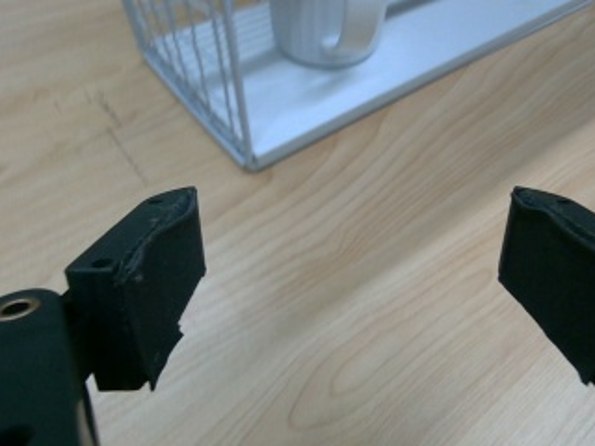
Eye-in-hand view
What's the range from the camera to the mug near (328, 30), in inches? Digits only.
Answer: 10.5
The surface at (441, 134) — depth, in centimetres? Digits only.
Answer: 26.6
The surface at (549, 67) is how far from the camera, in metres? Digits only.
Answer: 0.309
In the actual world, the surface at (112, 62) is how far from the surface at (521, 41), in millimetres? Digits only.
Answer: 335
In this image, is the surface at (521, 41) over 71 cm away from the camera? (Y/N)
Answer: N
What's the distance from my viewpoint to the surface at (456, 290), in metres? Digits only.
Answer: 0.201
